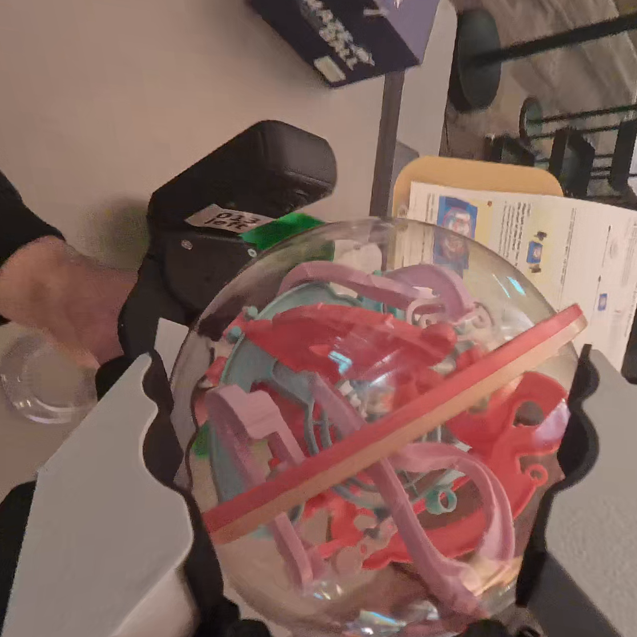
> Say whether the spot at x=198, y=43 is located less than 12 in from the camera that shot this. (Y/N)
N
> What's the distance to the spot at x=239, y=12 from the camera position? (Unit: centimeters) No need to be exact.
It's roughly 64 cm from the lens.
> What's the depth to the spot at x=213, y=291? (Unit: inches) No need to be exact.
Roughly 10 in.
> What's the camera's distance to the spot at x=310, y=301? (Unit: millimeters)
It's 147 mm away.
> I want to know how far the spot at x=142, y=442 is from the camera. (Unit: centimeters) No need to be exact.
The camera is 9 cm from the spot at x=142, y=442.
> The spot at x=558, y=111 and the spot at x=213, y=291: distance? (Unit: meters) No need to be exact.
It comes to 3.25 m.
